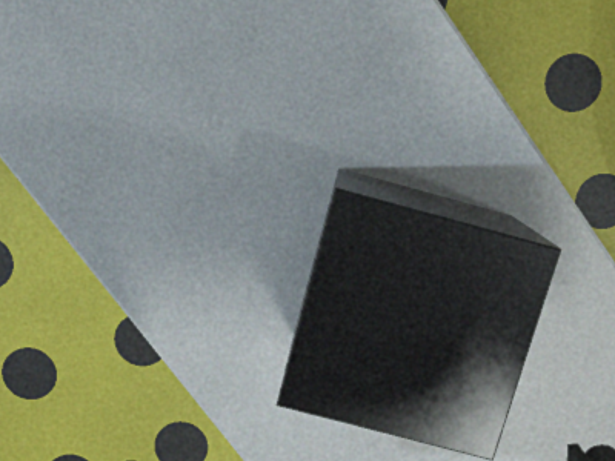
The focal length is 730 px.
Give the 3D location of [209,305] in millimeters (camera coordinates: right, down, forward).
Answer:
(-18, 14, 139)

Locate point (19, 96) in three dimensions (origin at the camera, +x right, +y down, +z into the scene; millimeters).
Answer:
(-52, -24, 135)

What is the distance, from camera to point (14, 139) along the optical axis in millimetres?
136

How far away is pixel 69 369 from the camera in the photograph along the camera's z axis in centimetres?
19.4

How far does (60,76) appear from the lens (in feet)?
0.439

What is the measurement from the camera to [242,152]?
134 millimetres

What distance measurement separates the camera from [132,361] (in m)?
0.193

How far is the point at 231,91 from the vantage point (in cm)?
13.2

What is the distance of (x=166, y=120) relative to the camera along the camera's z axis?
0.134 metres

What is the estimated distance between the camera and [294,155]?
134mm
